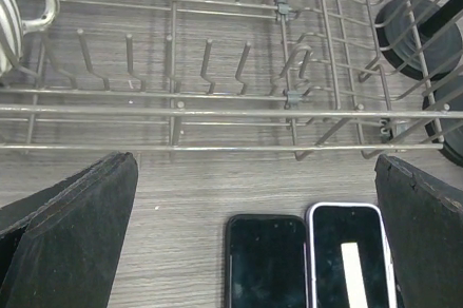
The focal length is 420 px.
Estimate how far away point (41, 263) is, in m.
0.084
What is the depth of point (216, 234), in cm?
36.2
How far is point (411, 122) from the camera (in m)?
0.455
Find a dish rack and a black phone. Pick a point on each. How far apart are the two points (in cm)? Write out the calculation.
Dish rack: at (213, 29), depth: about 43.2 cm
Black phone: at (267, 276), depth: about 35.1 cm
Gap in the image plane: about 23.3 cm
Depth gap = 43.2 - 35.1 = 8.1 cm
Straight-line distance = sqrt(gap in the image plane^2 + depth gap^2) = sqrt(23.3^2 + 8.1^2) = 24.7 cm
